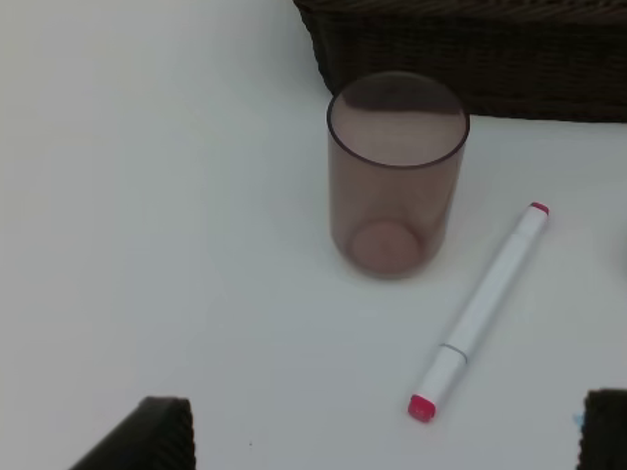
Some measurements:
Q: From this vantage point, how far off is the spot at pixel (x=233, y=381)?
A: roughly 43.7cm
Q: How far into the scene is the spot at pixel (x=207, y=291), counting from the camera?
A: roughly 47.2cm
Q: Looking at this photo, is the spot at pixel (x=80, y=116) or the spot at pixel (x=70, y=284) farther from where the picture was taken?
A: the spot at pixel (x=80, y=116)
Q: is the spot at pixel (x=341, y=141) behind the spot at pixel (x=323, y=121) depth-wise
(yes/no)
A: no
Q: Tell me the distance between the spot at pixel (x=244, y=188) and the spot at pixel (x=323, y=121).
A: roughly 7.9cm
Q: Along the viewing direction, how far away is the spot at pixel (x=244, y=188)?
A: roughly 52.1cm
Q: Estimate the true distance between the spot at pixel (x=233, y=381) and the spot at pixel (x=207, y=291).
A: roughly 5.9cm
